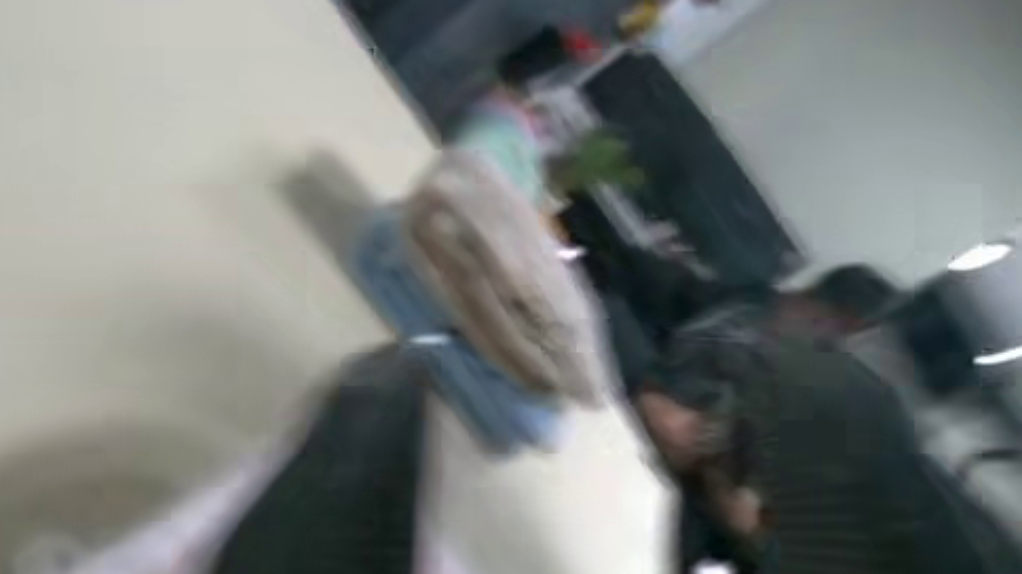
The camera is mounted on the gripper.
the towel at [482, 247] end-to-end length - 0.165 m
